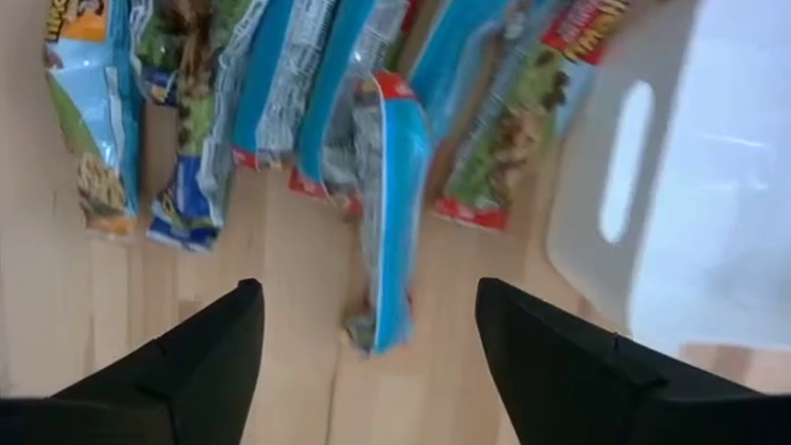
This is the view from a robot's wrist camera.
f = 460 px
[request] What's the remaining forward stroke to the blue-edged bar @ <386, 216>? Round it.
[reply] Counting only the direction the gripper points, the blue-edged bar @ <386, 216> is ahead of the jaw tips by 3 inches.
